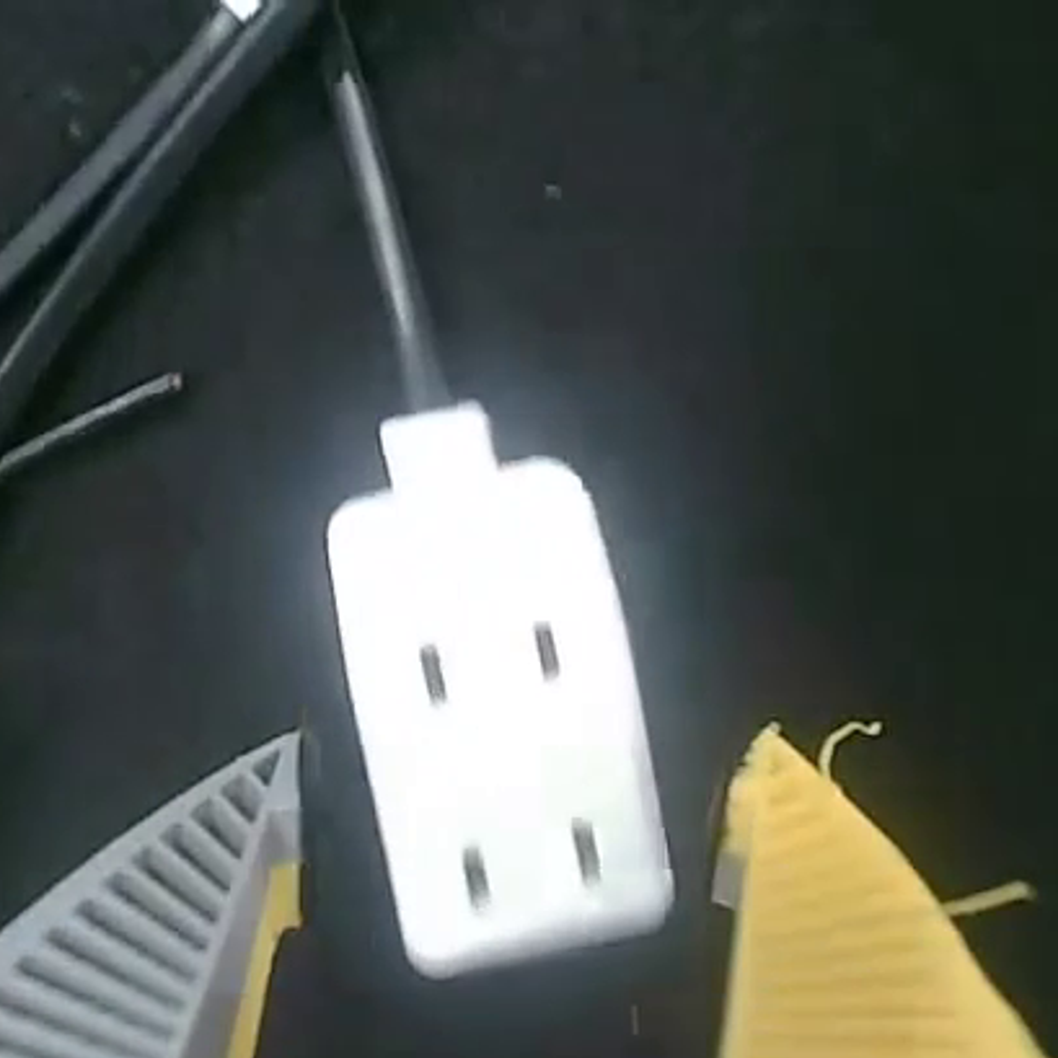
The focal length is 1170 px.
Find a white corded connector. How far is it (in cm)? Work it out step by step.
Location: (490, 666)
Edges: (435, 413), (549, 949)
Apparent size = √((549 - 435)² + (949 - 413)²) = 548 px
Physical size ≈ 5.8 cm
Distance = focal length × physical size / apparent size = 1170 × 5.8 / 548 = 12.4 cm
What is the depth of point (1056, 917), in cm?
15.2
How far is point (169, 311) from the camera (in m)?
0.133
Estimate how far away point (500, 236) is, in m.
0.135
